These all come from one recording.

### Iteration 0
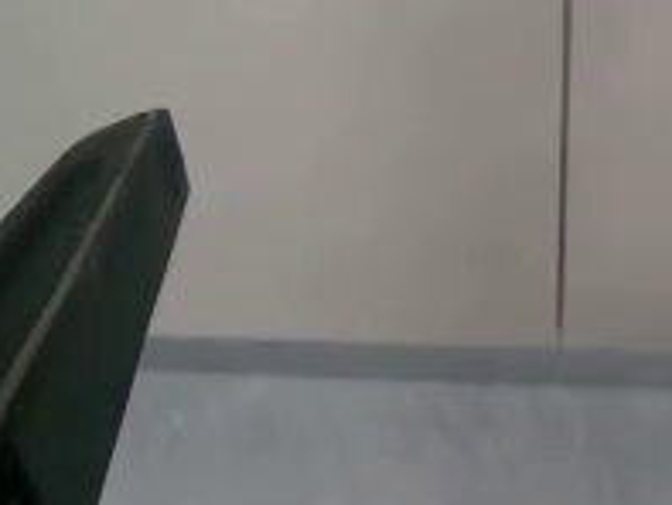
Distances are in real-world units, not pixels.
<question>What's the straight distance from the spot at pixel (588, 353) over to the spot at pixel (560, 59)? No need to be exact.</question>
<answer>~265 mm</answer>
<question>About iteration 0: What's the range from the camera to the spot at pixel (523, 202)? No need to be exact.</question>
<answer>~678 mm</answer>
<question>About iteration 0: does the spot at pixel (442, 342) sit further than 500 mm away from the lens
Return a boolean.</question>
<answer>true</answer>

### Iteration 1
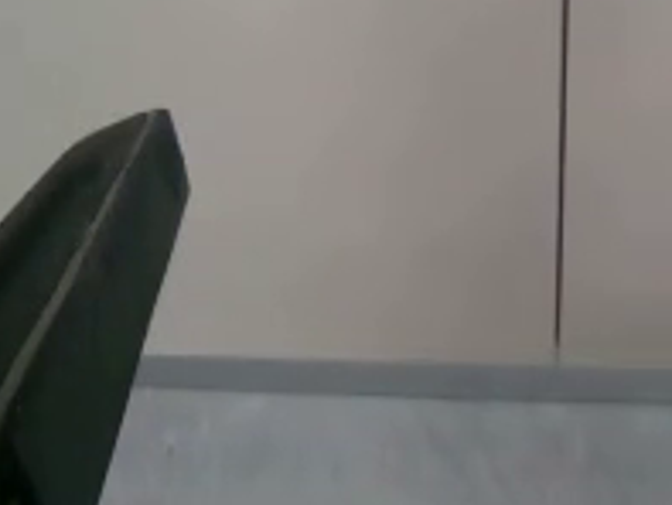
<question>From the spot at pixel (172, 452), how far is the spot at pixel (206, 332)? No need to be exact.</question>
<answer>~143 mm</answer>
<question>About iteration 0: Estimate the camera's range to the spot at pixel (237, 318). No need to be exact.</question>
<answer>~802 mm</answer>
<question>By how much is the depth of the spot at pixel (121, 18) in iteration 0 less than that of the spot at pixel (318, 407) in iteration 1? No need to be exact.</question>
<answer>272 mm</answer>

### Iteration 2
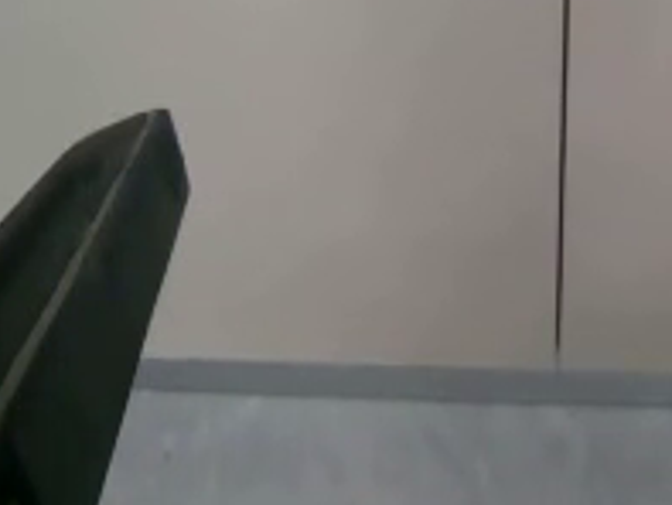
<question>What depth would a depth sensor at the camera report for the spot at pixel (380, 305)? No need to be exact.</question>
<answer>~734 mm</answer>
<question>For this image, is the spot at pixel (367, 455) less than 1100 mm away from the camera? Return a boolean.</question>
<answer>true</answer>
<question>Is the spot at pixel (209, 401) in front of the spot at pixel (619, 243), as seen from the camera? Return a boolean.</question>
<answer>false</answer>

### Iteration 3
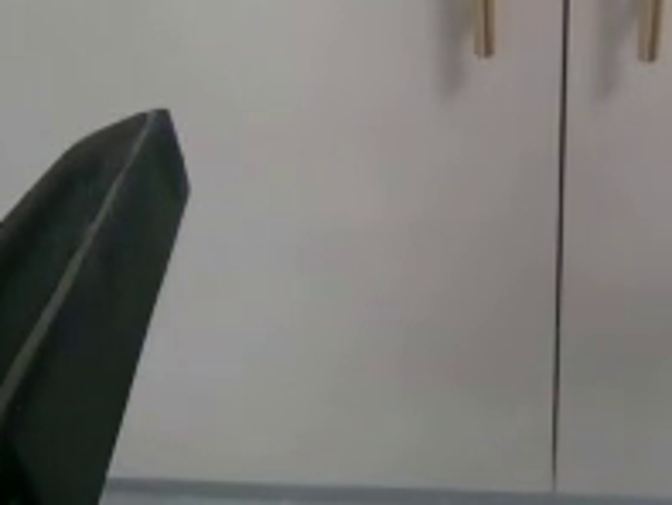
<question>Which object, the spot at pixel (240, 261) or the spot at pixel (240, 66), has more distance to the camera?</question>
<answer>the spot at pixel (240, 261)</answer>
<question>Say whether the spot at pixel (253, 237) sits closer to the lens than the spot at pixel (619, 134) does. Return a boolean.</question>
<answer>false</answer>

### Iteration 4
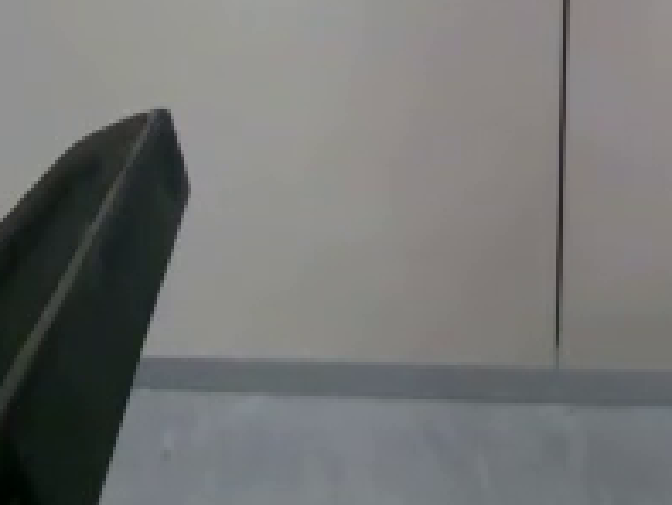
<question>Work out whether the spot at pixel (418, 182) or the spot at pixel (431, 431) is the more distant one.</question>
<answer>the spot at pixel (431, 431)</answer>
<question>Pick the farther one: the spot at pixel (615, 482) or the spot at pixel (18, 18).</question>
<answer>the spot at pixel (615, 482)</answer>
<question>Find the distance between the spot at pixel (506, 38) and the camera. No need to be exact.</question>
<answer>~561 mm</answer>
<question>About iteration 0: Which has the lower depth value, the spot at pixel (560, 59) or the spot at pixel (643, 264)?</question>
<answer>the spot at pixel (560, 59)</answer>
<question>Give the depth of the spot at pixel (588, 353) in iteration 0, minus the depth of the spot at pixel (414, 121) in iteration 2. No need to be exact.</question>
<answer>169 mm</answer>
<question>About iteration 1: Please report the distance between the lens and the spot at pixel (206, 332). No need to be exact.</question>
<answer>~786 mm</answer>
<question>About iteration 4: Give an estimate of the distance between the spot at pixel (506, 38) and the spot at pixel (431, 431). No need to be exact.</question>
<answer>~392 mm</answer>
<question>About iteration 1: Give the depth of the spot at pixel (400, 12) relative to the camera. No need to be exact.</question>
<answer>~567 mm</answer>
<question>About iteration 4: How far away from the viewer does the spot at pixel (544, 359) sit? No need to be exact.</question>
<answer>~752 mm</answer>
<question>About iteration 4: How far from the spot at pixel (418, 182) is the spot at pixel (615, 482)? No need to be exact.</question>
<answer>~311 mm</answer>
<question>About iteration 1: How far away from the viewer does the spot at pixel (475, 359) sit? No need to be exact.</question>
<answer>~768 mm</answer>
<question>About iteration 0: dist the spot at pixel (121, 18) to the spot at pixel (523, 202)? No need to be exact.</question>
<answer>~257 mm</answer>
